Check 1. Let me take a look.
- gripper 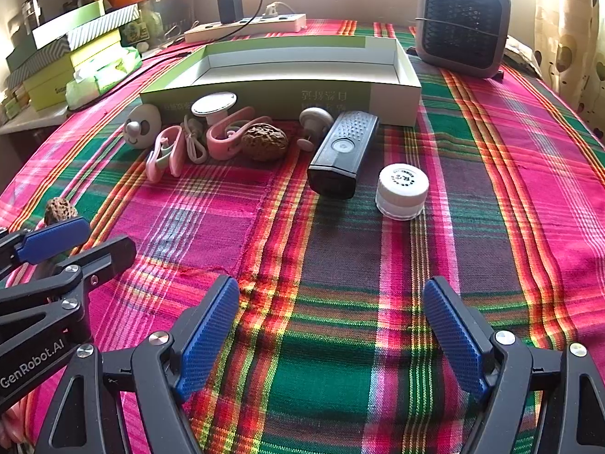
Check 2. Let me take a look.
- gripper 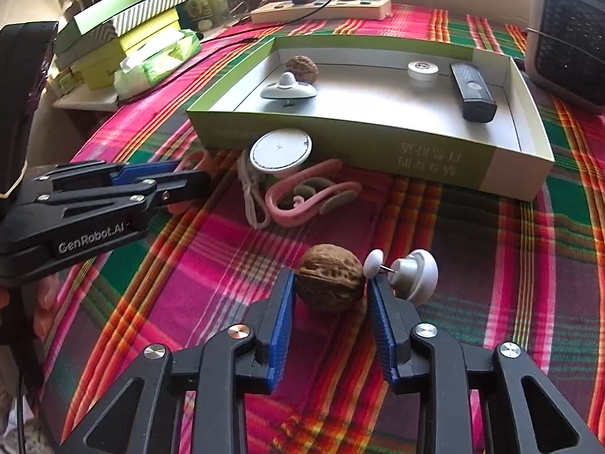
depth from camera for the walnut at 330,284 4.3 inches
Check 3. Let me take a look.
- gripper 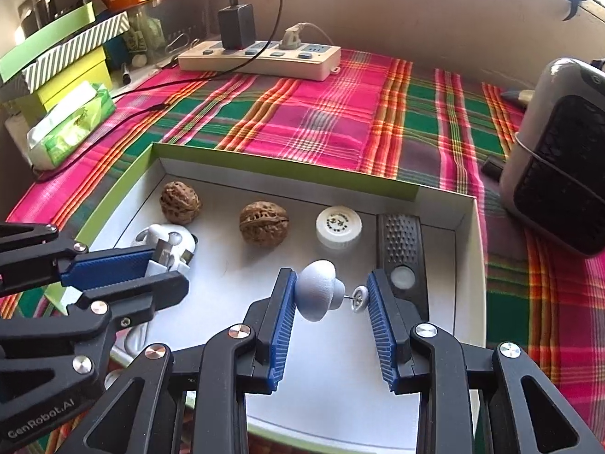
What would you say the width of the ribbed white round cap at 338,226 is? 1.0 inches
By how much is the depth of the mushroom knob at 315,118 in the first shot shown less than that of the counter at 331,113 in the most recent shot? 3.6 inches
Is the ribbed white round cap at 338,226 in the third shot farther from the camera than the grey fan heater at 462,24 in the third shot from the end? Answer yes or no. No
